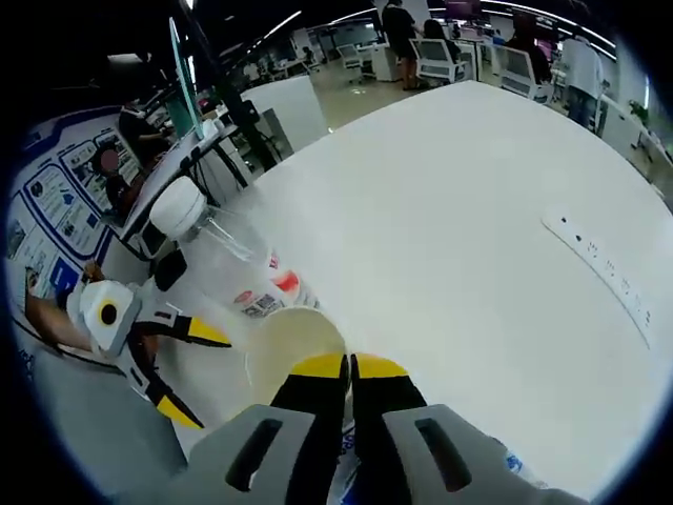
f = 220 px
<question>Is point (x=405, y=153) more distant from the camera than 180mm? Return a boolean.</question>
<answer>true</answer>
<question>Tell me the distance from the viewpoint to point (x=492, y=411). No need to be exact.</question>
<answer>~123mm</answer>
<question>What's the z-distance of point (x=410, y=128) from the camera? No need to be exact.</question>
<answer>~385mm</answer>
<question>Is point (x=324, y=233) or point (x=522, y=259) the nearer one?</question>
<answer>point (x=522, y=259)</answer>
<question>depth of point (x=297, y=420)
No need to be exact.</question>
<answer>~52mm</answer>
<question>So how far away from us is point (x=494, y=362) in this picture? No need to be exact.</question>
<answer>~148mm</answer>
